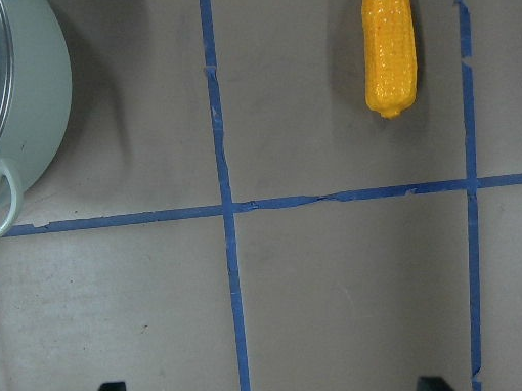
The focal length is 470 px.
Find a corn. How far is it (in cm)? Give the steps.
Pixel: (391, 68)
Endpoints: (364, 46), (413, 44)
Apparent size = sqrt((413 - 364)^2 + (46 - 44)^2) = 49 px
Real size ≈ 4.0 cm
Distance = focal length * real size / apparent size = 470 * 4.0 / 49 = 38.4 cm
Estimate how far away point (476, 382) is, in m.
0.48
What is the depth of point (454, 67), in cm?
43.8
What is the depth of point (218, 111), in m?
0.44
